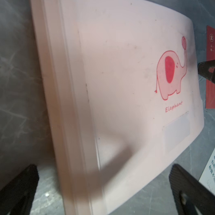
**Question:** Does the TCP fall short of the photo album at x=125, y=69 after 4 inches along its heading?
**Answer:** no

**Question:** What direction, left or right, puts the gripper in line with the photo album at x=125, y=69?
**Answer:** right

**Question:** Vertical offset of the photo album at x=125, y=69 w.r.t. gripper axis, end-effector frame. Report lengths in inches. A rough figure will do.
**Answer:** 2 inches up

